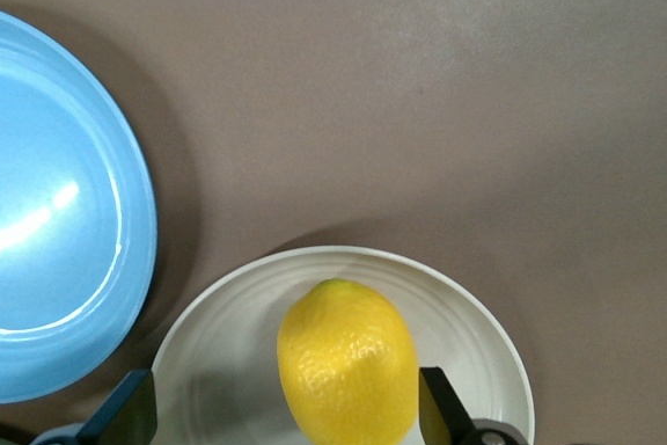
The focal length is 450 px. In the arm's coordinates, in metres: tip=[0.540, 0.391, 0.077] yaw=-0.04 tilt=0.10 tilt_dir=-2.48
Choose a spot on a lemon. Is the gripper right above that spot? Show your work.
Lemon: at (346, 357)
Spot straight below the gripper: (298, 332)
Error right in the image ≈ 0.021 m
Error up in the image ≈ -0.006 m
Image right, in the arm's axes = (cos(yaw), sin(yaw)) = (cos(-0.04), sin(-0.04)) = (0.999, -0.040)
Image up, in the arm's axes = (-sin(yaw), cos(yaw)) = (0.040, 0.999)
Move = error right · image right + error up · image up = 0.021 · (0.999, -0.040) + (-0.006) · (0.040, 0.999) = (0.021, -0.007) m
Goal = tip + move = (0.540, 0.391) + (0.021, -0.007) = (0.561, 0.384) m
Length of the move = √(0.021² + (-0.007)²) = 0.022 m
Lined up (within 0.02 m)? 0.022 ≥ 0.02, so no
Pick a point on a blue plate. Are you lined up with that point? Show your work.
Blue plate: at (51, 226)
Spot straight below the gripper: (298, 332)
Error right in the image ≈ -0.134 m
Error up in the image ≈ 0.041 m
Image right, in the arm's axes = (cos(yaw), sin(yaw)) = (cos(-0.04), sin(-0.04)) = (0.999, -0.040)
Image up, in the arm's axes = (-sin(yaw), cos(yaw)) = (0.040, 0.999)
Move = error right · image right + error up · image up = -0.134 · (0.999, -0.040) + 0.041 · (0.040, 0.999) = (-0.132, 0.046) m
Goal = tip + move = (0.540, 0.391) + (-0.132, 0.046) = (0.408, 0.437) m
Length of the move = √((-0.132)² + 0.046²) = 0.140 m
Lined up (within 0.02 m)? 0.140 ≥ 0.02, so no
